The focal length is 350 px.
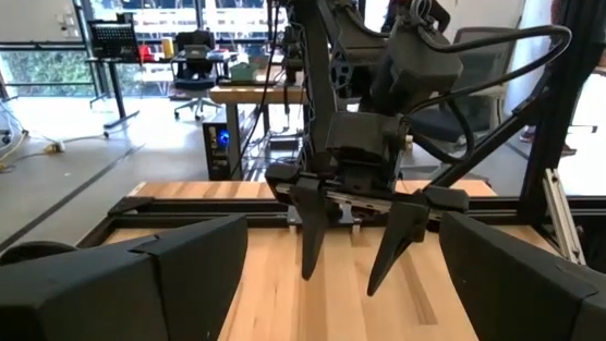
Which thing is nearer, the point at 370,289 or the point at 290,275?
the point at 370,289

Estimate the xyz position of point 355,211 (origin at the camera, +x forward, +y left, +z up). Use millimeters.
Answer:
(338, -51, -40)

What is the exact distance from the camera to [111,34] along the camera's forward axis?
374.2 cm

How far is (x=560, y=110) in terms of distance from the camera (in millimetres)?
529

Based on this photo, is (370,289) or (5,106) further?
(5,106)

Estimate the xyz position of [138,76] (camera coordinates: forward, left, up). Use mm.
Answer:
(4340, 2006, 1148)

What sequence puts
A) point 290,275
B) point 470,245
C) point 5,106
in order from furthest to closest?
1. point 5,106
2. point 290,275
3. point 470,245

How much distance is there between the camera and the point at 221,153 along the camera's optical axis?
8.225 ft

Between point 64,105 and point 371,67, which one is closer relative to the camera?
point 371,67

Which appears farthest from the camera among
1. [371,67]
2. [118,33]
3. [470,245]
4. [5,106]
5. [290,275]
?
[5,106]

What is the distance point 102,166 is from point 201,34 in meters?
1.677

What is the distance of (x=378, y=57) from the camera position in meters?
0.383

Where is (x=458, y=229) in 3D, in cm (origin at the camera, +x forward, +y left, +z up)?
(9.3, -4.1, -1.6)

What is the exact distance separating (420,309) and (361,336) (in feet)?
0.289

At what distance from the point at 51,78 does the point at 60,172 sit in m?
2.175

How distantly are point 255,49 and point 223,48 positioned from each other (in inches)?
14.38

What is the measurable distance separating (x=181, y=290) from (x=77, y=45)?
524.8 centimetres

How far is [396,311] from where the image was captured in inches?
17.17

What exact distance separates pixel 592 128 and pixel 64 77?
599.5 cm

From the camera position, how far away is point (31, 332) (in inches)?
1.45

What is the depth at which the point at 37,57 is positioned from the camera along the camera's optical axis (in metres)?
4.318

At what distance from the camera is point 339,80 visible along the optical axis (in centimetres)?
38.9

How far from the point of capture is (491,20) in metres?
3.840
